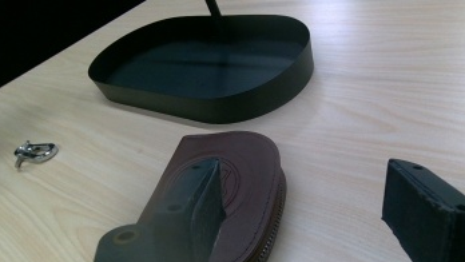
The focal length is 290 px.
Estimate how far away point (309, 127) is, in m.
0.235
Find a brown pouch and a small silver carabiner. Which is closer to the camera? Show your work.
Brown pouch: at (245, 150), depth: about 19.4 cm
Small silver carabiner: at (32, 153), depth: about 30.7 cm
Comparison: 19.4 < 30.7
Closer: brown pouch
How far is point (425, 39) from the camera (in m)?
0.281
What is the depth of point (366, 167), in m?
0.195
